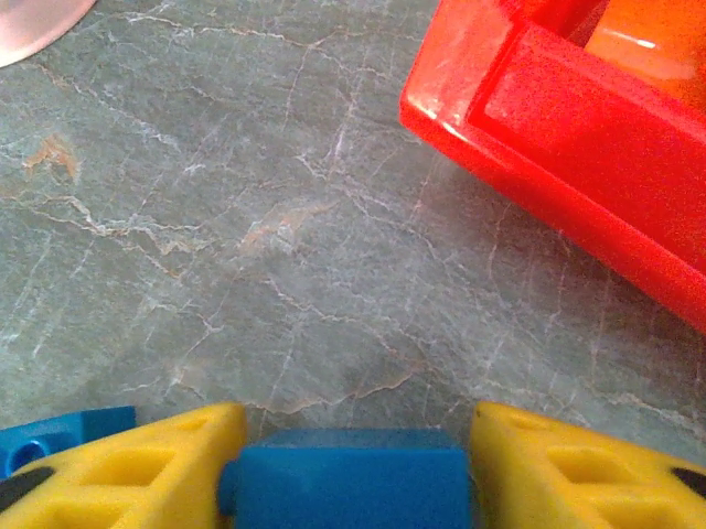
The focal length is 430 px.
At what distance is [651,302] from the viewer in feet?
0.340

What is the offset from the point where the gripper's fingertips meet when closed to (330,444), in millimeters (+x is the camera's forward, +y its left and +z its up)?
(-18, 5, 3)

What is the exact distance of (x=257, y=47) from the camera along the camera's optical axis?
0.442 feet

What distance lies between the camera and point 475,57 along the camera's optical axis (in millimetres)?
77

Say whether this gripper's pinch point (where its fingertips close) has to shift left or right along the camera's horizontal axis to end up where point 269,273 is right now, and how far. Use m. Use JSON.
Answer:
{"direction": "left", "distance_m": 0.024}

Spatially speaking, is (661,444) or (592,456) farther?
(661,444)

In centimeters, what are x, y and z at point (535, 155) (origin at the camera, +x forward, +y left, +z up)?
(8.0, -3.3, 2.0)

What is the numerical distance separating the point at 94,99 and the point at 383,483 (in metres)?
0.140

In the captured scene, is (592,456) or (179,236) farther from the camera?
(179,236)

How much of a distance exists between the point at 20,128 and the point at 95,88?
2.6 cm

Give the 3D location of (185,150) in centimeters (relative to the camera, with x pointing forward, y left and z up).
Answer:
(12.7, 5.1, 3.3)

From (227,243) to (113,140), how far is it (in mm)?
52

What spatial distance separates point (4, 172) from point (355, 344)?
0.396 feet

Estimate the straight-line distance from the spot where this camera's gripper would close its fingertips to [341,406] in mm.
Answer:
11

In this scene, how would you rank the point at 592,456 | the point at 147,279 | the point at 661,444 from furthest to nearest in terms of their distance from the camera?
1. the point at 147,279
2. the point at 661,444
3. the point at 592,456

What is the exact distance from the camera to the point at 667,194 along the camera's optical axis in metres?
0.071

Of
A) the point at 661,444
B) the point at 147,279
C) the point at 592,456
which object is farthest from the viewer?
the point at 147,279

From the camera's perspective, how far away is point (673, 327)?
0.334ft

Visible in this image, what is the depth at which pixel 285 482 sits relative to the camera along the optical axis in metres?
0.070

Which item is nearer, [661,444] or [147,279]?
[661,444]

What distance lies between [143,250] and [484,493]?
0.104 metres

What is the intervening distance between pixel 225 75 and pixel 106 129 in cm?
4.0

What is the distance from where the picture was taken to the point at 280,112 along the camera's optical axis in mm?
128

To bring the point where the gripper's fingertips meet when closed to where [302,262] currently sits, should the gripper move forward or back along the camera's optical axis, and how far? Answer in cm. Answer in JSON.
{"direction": "forward", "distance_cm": 2.1}

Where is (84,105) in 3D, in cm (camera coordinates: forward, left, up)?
(13.5, 8.7, 4.9)

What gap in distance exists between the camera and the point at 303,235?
0.117 metres

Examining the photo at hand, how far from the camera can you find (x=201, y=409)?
0.085 metres
